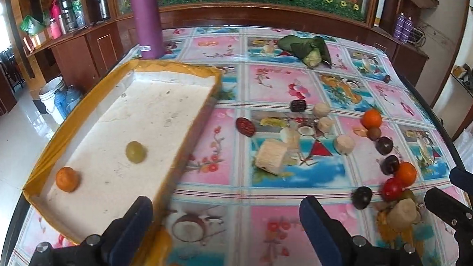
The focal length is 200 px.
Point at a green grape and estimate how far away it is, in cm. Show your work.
Pixel: (136, 151)
Edge pixels: (128, 160), (142, 144)
Size in the image = √((142 - 128)² + (160 - 144)²) = 21 px
True size ≈ 2.5 cm
Distance from the camera = focal length · true size / size in the image = 200 · 2.5 / 21 = 23.8 cm
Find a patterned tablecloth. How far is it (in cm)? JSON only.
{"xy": [261, 80], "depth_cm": 35.0}
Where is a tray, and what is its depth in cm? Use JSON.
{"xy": [195, 70], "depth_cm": 31.0}
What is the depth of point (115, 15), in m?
1.034
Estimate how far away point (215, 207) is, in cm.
19.6
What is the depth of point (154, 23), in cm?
37.7
